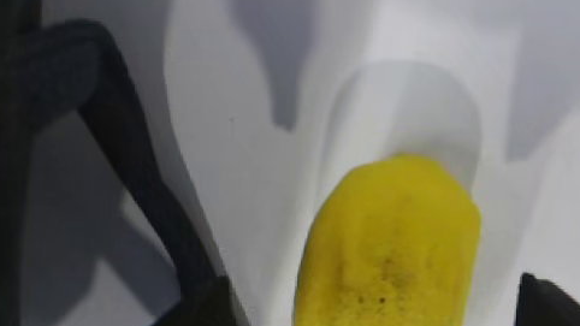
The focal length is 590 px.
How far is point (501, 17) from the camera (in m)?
0.155
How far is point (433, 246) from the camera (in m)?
0.132
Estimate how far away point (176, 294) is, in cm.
18.9
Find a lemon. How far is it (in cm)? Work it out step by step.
Pixel: (385, 278)
Opposite edges: (299, 270), (465, 307)
Span in pixels = √((465 − 299)² + (307 − 270)²) = 170 px
True span ≈ 4.0 cm
Distance = focal length × true span ÷ span in pixels = 590 × 4.0 ÷ 170 = 13.9 cm
